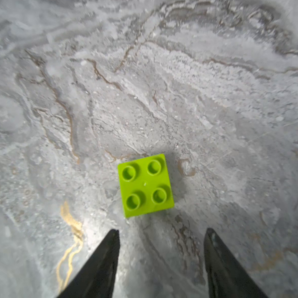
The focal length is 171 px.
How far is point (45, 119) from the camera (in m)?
0.139
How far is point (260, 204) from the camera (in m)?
0.114
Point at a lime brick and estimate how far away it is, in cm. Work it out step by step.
Location: (145, 186)
Endpoints: (120, 190), (170, 180)
Span in pixels = √((170 - 120)² + (190 - 180)²) = 51 px
Actual span ≈ 3.0 cm
Depth = focal length · actual span / span in pixels = 171 · 3.0 / 51 = 10.1 cm
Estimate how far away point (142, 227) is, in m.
0.116
